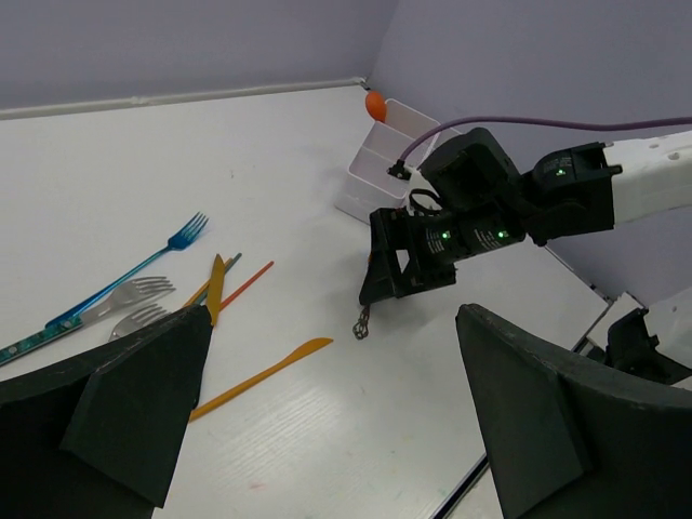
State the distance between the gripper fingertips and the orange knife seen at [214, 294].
0.367 m
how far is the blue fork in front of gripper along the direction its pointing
0.271 m
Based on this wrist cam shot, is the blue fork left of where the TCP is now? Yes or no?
yes
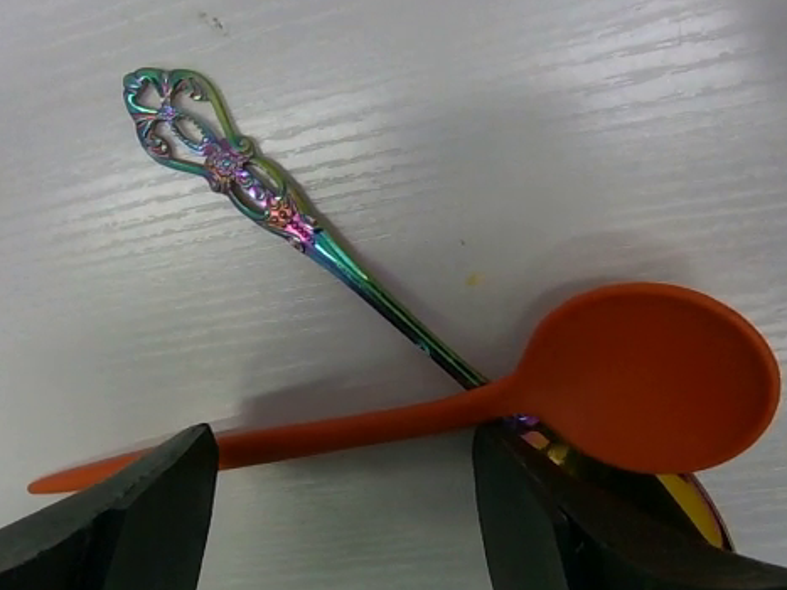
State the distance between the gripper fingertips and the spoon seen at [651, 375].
0.065 m
